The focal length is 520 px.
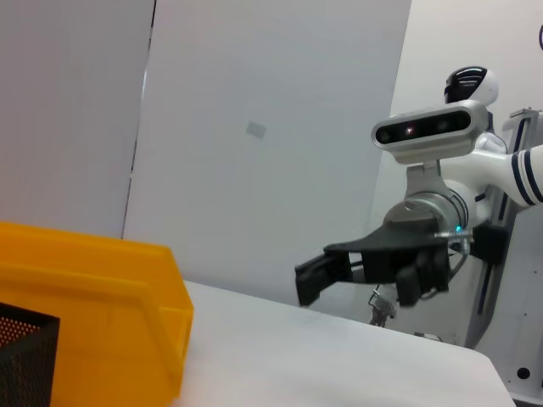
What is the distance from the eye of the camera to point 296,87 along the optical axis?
2.714ft

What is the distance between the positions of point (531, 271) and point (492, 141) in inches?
19.81

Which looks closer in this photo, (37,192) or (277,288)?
(37,192)

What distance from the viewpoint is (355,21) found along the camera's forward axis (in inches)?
31.70

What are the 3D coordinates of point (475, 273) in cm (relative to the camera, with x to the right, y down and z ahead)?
(81.3, 26.3, 202.5)

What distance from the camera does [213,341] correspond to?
2.026 ft

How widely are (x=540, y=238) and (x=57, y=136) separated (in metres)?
1.77

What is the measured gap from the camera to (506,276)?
6.338ft

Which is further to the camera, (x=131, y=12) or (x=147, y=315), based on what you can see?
(x=131, y=12)

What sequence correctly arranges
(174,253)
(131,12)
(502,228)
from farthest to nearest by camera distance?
(502,228) → (174,253) → (131,12)

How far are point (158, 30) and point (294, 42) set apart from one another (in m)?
0.23

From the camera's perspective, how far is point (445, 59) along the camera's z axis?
2.32 metres

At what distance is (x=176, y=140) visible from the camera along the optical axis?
86.5 centimetres

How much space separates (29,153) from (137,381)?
13.90 inches

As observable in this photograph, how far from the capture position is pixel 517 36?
225.8cm

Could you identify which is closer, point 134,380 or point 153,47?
point 134,380

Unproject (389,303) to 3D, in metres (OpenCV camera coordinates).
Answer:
(0.497, 0.398, 2.099)

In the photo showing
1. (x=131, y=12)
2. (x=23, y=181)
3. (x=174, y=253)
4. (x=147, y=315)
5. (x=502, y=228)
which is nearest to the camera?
(x=147, y=315)

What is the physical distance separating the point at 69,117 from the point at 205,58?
0.26m

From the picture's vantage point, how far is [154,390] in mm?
404

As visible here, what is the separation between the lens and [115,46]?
76.7cm

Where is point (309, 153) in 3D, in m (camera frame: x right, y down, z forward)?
(0.070, -0.084, 0.833)

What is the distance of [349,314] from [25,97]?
1.869ft
